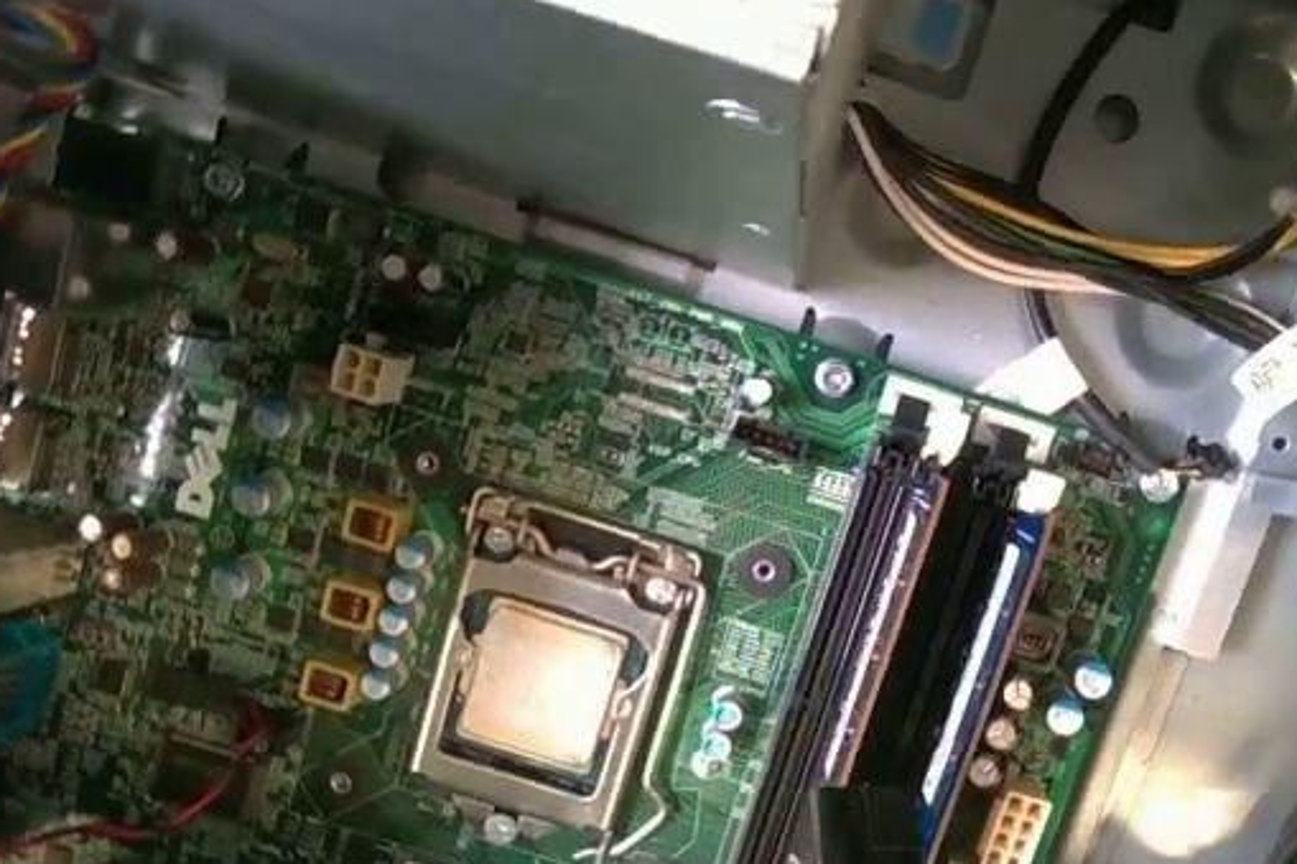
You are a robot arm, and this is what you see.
How wide must the gripper open to fit around the processor socket seen at x=579, y=607? Give it in centimetres. Roughly is fine.
5 cm
How far back from the lens is the processor socket seen at x=579, y=607? Give it in centimetres. Roughly is fine.
21 cm
Estimate the camera's range to the motherboard seen at x=505, y=577. Give it in centimetres. Roughly is fine.
21 cm
